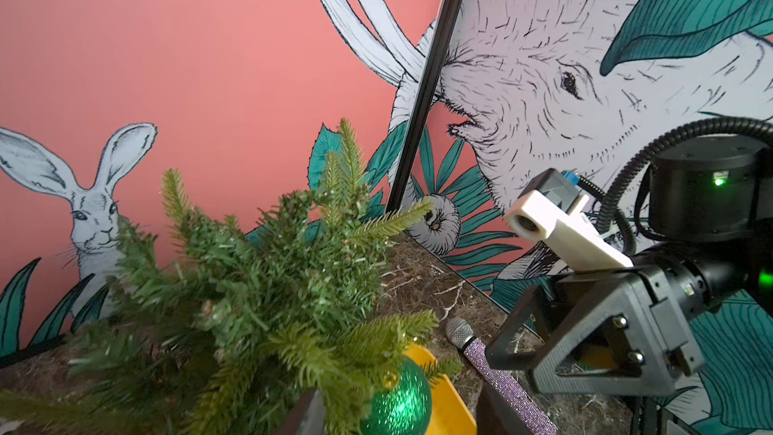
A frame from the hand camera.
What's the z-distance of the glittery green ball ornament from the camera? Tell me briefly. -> The glittery green ball ornament sits about 17.3 centimeters away.
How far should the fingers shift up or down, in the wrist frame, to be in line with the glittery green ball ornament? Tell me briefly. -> Should be 8.4 centimeters down.
